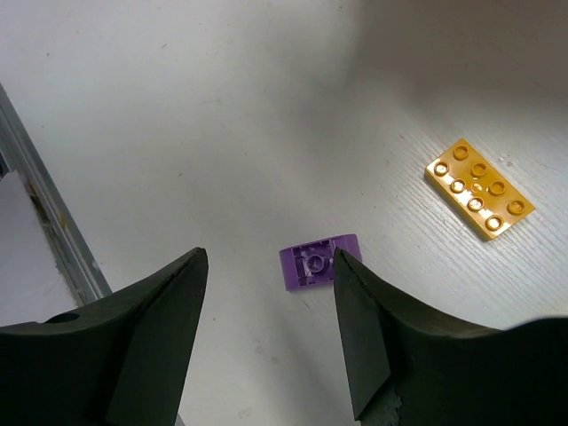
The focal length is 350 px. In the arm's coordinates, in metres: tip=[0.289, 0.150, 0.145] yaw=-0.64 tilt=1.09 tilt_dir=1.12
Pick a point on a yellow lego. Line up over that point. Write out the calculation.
Yellow lego: at (464, 177)
Spot straight below the gripper: (327, 265)
Gap right in the image ≈ 0.093 m
Gap up in the image ≈ 0.056 m
Image right, in the arm's axes = (cos(yaw), sin(yaw)) = (cos(-0.64), sin(-0.64)) = (0.802, -0.597)
Image up, in the arm's axes = (-sin(yaw), cos(yaw)) = (0.597, 0.802)
Move = gap right × image right + gap up × image up = 0.093 × (0.802, -0.597) + 0.056 × (0.597, 0.802) = (0.108, -0.011) m
Goal = tip + move = (0.289, 0.150) + (0.108, -0.011) = (0.397, 0.139) m
Length of the move = √(0.108² + (-0.011)²) = 0.109 m
Already lined up (within 0.02 m)? 0.109 ≥ 0.02, so no
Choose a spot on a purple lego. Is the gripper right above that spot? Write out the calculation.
Purple lego: at (306, 264)
Spot straight below the gripper: (327, 265)
Gap right in the image ≈ -0.017 m
Gap up in the image ≈ 0.001 m
Image right, in the arm's axes = (cos(yaw), sin(yaw)) = (cos(-0.64), sin(-0.64)) = (0.802, -0.597)
Image up, in the arm's axes = (-sin(yaw), cos(yaw)) = (0.597, 0.802)
Move = gap right × image right + gap up × image up = -0.017 × (0.802, -0.597) + 0.001 × (0.597, 0.802) = (-0.013, 0.011) m
Goal = tip + move = (0.289, 0.150) + (-0.013, 0.011) = (0.276, 0.161) m
Length of the move = √((-0.013)² + 0.011²) = 0.017 m
Lined up (within 0.02 m)? 0.017 < 0.02, so yes
